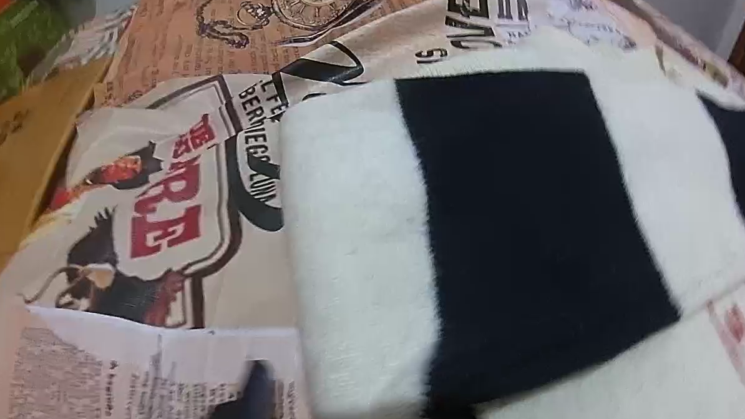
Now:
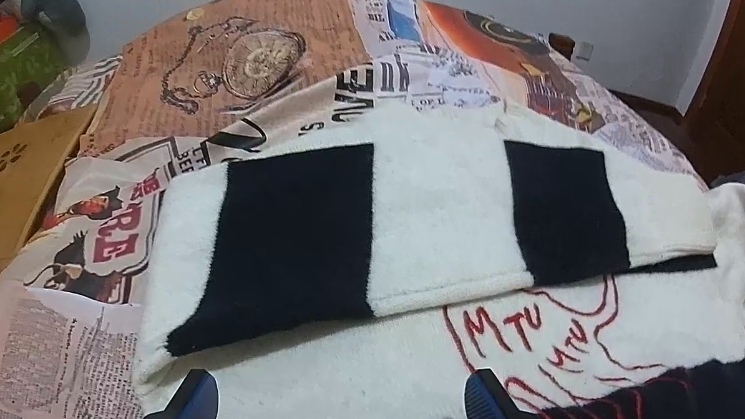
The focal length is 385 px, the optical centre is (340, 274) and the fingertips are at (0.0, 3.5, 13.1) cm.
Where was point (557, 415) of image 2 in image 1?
out of view
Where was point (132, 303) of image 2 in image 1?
[214, 327]
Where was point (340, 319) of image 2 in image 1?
[641, 330]
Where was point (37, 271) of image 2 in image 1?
[43, 278]
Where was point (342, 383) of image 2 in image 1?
out of view
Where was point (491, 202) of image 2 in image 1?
[712, 164]
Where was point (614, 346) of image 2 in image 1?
out of view
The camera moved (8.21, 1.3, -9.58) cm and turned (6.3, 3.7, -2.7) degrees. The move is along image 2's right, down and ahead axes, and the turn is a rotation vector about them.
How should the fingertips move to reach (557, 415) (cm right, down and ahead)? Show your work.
Match in image 1: out of view, so can't triangulate
Depth ~ 13.6 cm
Right of the camera ~ 9.2 cm
Down from the camera ~ 5.9 cm
From the fingertips = (right, down, depth) - fingertips = (9.2, 5.9, 13.6) - (0.0, 3.5, 13.1) = (9.2, 2.4, 0.5) cm
If I closed now, would that point be between the fingertips? no
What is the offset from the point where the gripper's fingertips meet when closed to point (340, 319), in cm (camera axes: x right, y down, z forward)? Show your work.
Match in image 1: (641, 330)
Lens distortion: too large to triangulate
Depth ~ 19.7 cm
Right of the camera = (x - centre x) * depth / focal length = (340 - 340) * 19.7 / 385 = 0.0 cm
Down from the camera = (y - centre y) * depth / focal length = (319 - 274) * 19.7 / 385 = 2.3 cm
From the fingertips = (right, down, depth) - fingertips = (0.0, 2.3, 19.7) - (0.0, 3.5, 13.1) = (0.0, -1.2, 6.6) cm
If I closed now, would that point be between the fingertips? no
